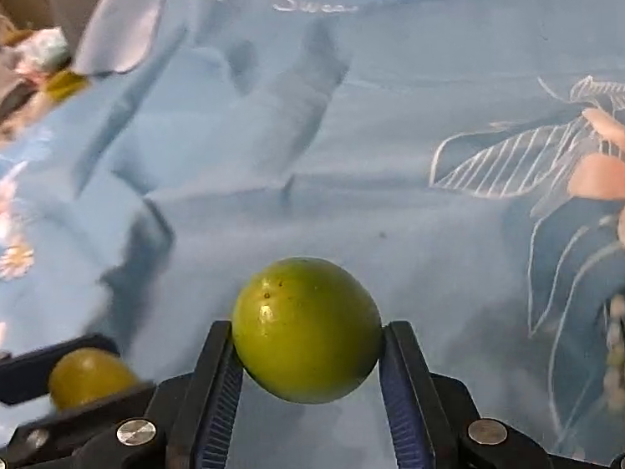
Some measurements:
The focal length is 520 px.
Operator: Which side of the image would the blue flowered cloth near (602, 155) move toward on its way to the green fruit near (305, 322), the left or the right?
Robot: left
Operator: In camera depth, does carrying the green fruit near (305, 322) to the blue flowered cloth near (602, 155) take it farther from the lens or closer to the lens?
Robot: farther
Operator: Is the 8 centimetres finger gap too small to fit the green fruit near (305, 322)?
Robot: no
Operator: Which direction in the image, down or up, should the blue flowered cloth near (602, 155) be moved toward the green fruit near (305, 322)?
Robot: down
